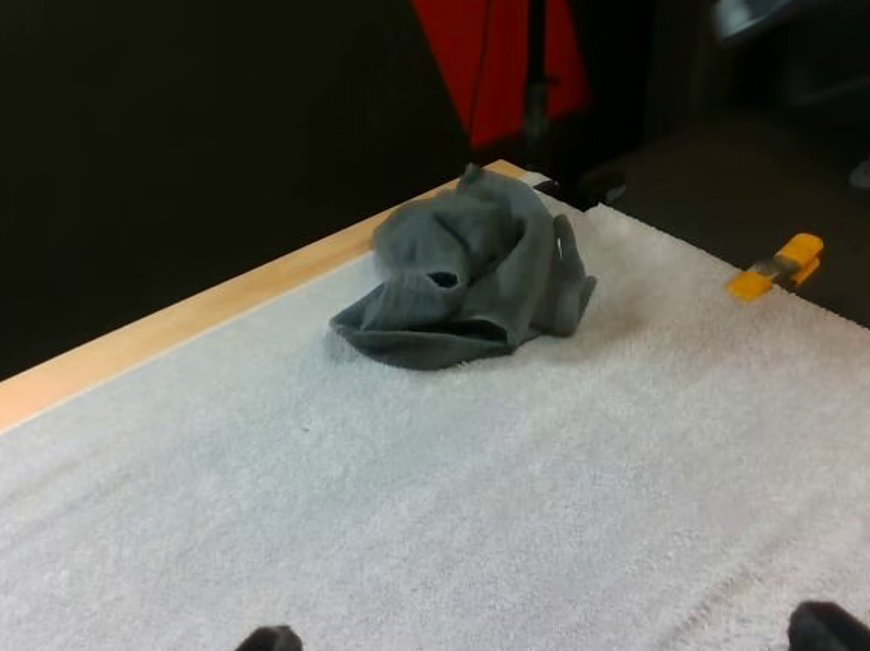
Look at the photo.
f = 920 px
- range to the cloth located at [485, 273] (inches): 27.0
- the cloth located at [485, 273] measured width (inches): 6.6
